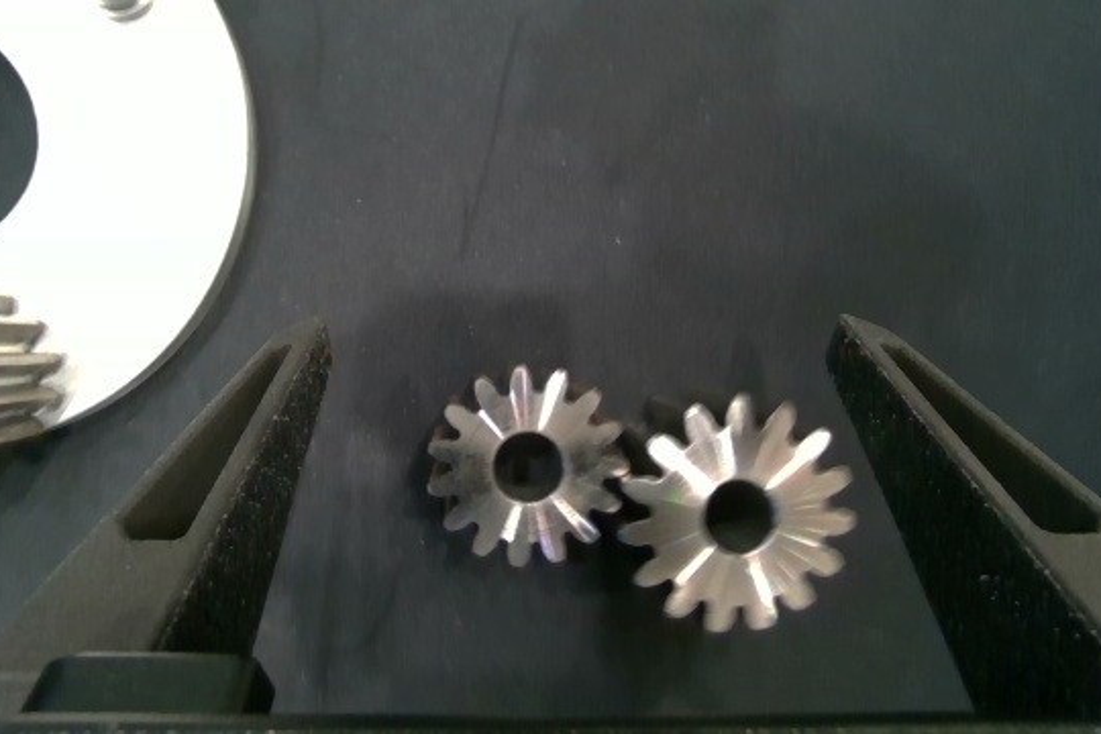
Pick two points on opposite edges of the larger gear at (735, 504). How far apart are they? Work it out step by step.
True span ≈ 4.2 cm
Edges: (729, 411), (742, 610)
Span in the image = sqrt((742 - 729)^2 + (610 - 411)^2) = 199 px
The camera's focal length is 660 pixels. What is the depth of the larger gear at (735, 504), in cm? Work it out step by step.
Distance = focal length * true span / span in the image = 660 * 4.2 / 199 = 13.9 cm
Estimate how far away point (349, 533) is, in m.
0.16
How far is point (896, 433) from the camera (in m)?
0.10
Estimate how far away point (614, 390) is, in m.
0.17
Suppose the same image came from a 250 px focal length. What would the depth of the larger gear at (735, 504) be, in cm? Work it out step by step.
Distance = focal length * true span / span in the image = 250 * 4.2 / 199 = 5.3 cm
